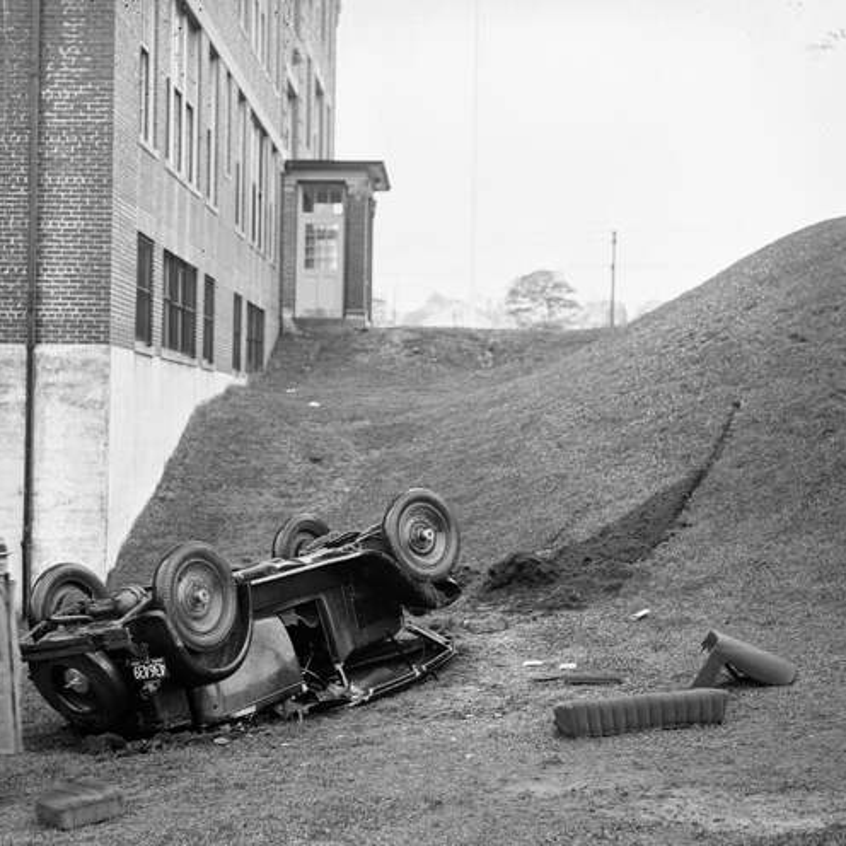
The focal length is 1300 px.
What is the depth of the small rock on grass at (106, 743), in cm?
1084.4
